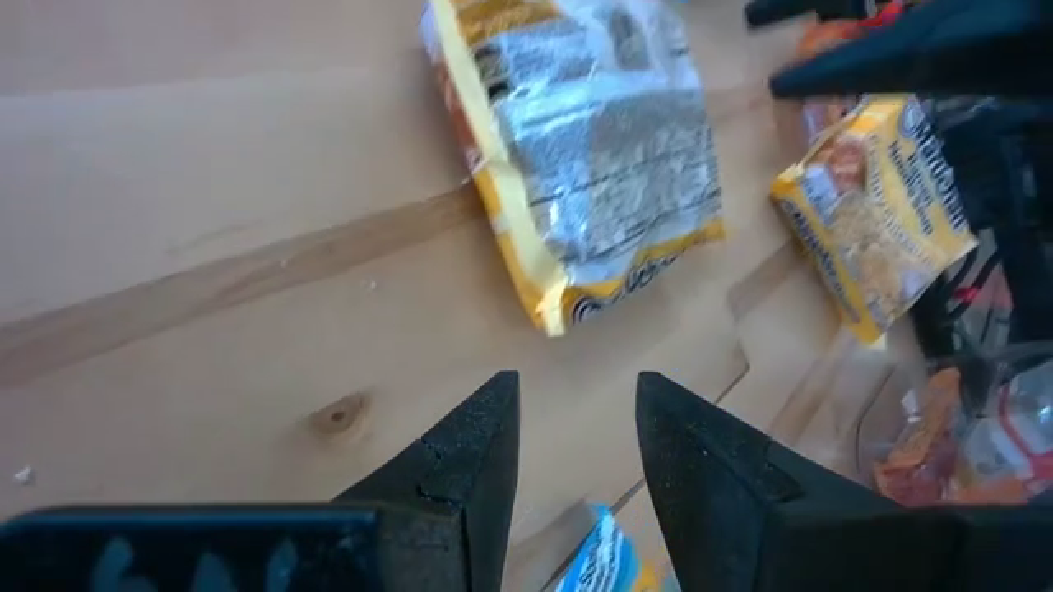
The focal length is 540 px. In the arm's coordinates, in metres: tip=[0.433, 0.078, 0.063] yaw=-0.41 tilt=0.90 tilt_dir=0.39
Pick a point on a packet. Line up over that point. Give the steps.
Packet: pixel (584, 150)
Spot straight below the gripper: (418, 408)
Offset right in the picture ≈ 0.030 m
Offset up in the picture ≈ 0.079 m
Picture right, in the arm's axes = (cos(yaw), sin(yaw)) = (cos(-0.41), sin(-0.41)) = (0.917, -0.399)
Picture up, in the arm's axes = (-sin(yaw), cos(yaw)) = (0.399, 0.917)
Move = offset right × picture right + offset up × picture up = 0.030 × (0.917, -0.399) + 0.079 × (0.399, 0.917) = (0.059, 0.060) m
New position = tip + move = (0.433, 0.078) + (0.059, 0.060) = (0.492, 0.138) m
Length of the move = √(0.059² + 0.060²) = 0.084 m
Lined up already (within 0.02 m)? 0.084 ≥ 0.02, so no
